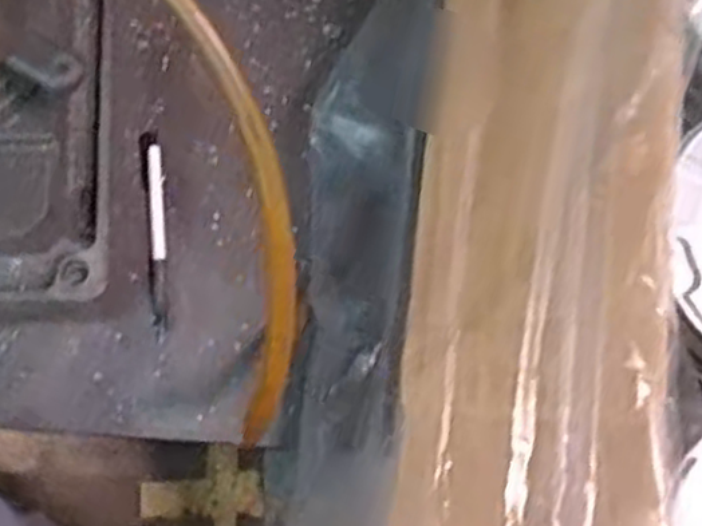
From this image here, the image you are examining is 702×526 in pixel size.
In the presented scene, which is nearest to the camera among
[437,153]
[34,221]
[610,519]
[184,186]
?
[610,519]

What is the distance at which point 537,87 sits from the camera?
18.13 inches

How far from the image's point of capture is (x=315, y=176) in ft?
1.950

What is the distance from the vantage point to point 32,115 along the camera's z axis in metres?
0.550

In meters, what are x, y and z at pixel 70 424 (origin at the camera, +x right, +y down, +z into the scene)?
(-0.180, 0.104, 0.584)

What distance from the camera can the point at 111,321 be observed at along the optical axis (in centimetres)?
59.2

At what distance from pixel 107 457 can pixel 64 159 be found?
1.624ft

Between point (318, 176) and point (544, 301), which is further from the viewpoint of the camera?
point (318, 176)

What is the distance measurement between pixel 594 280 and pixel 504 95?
0.112m

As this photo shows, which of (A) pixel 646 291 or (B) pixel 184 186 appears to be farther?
(B) pixel 184 186

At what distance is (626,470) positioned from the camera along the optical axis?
1.263 feet

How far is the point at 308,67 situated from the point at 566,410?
0.338 m

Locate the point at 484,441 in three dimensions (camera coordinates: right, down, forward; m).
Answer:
(0.059, 0.080, 0.431)

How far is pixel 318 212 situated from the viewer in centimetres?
58.6

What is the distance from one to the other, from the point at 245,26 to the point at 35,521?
1.632ft

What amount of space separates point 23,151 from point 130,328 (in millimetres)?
133

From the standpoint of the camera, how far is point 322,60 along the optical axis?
2.144 feet

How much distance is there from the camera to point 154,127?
2.065ft

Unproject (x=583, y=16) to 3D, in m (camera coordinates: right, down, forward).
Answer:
(0.112, -0.120, 0.456)

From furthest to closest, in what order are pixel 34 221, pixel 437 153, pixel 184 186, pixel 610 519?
1. pixel 184 186
2. pixel 34 221
3. pixel 437 153
4. pixel 610 519

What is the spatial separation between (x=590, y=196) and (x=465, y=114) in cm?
8.8

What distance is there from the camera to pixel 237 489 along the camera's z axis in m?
1.115
